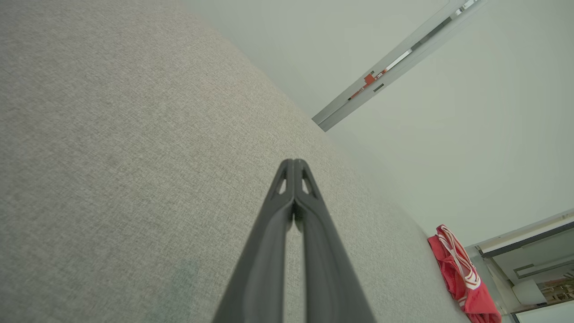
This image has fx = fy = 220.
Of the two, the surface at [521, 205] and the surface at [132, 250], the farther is the surface at [521, 205].
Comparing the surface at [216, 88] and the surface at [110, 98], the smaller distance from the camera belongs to the surface at [110, 98].
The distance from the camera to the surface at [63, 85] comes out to 6 inches.
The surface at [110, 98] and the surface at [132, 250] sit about 5 inches from each other.
